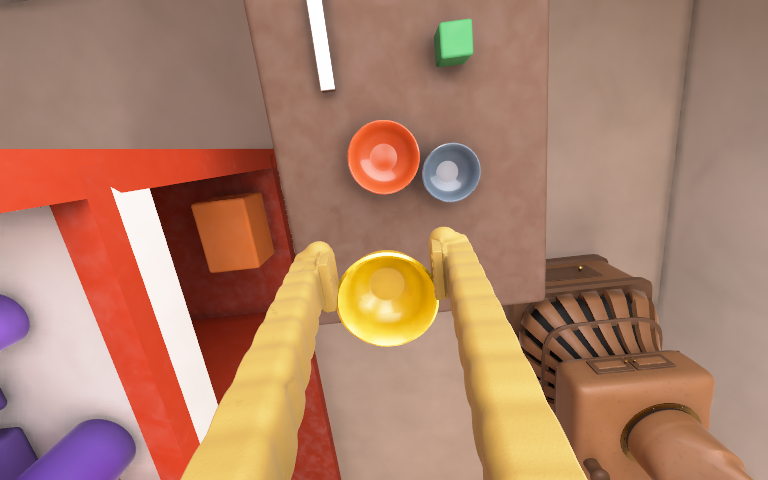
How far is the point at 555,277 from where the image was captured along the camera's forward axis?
126.7cm

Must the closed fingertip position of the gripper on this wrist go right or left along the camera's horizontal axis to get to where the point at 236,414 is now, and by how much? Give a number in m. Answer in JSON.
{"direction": "left", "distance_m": 0.039}

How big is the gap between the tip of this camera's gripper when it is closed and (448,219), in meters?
0.411

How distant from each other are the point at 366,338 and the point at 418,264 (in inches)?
2.79

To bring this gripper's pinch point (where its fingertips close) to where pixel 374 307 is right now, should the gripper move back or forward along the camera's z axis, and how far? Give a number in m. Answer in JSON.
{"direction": "forward", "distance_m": 0.035}

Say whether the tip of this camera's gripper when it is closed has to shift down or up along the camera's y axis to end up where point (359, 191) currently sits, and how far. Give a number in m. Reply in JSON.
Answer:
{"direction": "up", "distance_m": 0.108}

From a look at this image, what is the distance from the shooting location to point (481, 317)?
12.1cm

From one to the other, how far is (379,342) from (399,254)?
0.237ft

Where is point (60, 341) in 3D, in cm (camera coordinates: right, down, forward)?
(-50.3, 15.8, 50.2)

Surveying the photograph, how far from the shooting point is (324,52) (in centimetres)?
52.7

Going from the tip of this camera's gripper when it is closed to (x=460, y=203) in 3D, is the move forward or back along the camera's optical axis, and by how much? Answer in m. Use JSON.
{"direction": "forward", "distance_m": 0.379}

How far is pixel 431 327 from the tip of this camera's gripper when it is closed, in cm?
143.1

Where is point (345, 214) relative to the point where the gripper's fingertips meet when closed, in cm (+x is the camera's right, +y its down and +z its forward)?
(-7.3, -6.6, 38.6)

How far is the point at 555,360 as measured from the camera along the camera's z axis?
3.508 ft

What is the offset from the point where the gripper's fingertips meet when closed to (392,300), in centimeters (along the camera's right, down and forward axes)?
(0.8, 3.4, 3.7)

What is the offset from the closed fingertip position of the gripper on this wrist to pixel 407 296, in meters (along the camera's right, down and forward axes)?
(0.020, 0.030, 0.034)

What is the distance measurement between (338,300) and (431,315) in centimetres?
7.0

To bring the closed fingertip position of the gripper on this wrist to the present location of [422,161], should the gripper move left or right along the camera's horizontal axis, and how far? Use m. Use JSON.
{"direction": "right", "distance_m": 0.071}

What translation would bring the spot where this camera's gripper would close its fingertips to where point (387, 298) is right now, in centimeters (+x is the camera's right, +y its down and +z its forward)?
(0.4, 3.2, 3.7)

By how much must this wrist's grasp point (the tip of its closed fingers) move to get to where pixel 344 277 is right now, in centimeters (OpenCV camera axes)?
(-2.7, 1.0, -0.3)
